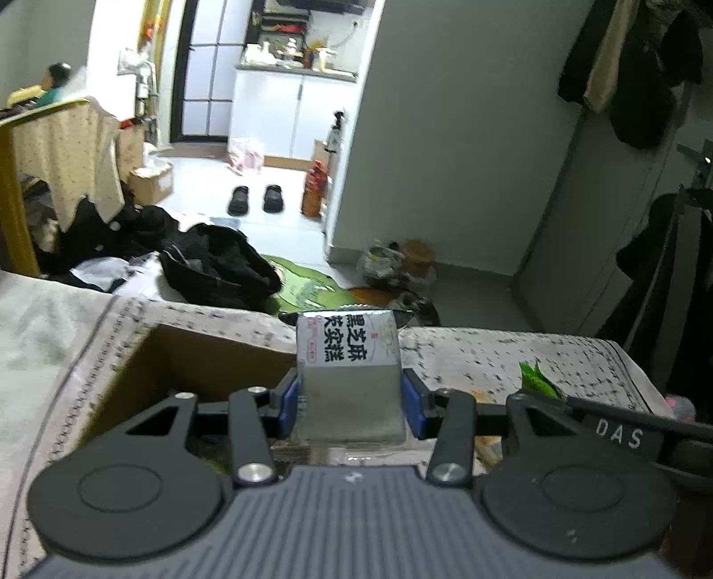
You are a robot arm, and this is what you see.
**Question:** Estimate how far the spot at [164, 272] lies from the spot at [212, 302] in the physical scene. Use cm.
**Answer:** about 18.5 centimetres

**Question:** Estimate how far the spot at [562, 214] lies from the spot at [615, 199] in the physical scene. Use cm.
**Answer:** about 31.5 centimetres

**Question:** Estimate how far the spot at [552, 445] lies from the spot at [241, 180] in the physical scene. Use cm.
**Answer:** about 223.8 centimetres

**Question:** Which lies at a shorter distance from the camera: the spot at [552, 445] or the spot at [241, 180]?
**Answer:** the spot at [552, 445]

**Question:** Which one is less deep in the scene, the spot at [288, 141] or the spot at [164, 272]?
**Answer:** the spot at [164, 272]

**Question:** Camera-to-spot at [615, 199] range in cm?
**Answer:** about 89.7 centimetres

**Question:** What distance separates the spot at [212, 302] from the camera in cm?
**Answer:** about 88.5 centimetres

